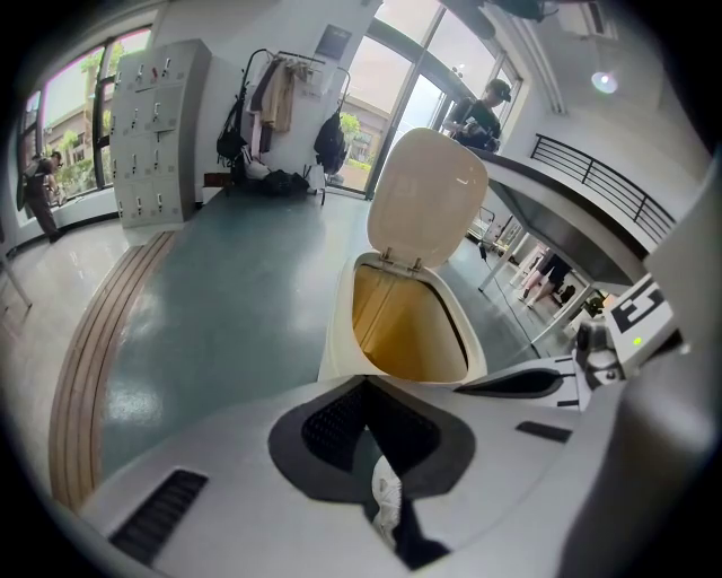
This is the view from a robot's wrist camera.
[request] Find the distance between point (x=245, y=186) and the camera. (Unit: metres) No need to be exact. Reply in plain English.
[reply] The camera sees point (x=245, y=186) at a depth of 1.5 m.
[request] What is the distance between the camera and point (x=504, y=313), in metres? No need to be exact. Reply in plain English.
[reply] The depth of point (x=504, y=313) is 1.4 m.
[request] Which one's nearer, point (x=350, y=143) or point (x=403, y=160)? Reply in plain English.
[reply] Between point (x=350, y=143) and point (x=403, y=160), the one more in the foreground is point (x=403, y=160).
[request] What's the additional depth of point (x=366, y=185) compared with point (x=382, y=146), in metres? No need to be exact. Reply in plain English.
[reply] Compared with point (x=382, y=146), point (x=366, y=185) is farther from the lens by 0.4 m.
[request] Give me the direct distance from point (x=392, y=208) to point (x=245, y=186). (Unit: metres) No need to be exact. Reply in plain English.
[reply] In the real scene, point (x=392, y=208) and point (x=245, y=186) are separated by 2.1 m, point to point.
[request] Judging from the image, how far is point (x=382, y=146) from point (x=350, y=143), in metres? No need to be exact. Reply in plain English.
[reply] The direct distance between point (x=382, y=146) and point (x=350, y=143) works out to 0.5 m.
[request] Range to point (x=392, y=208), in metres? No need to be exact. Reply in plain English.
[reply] From the lens, point (x=392, y=208) is about 0.3 m away.
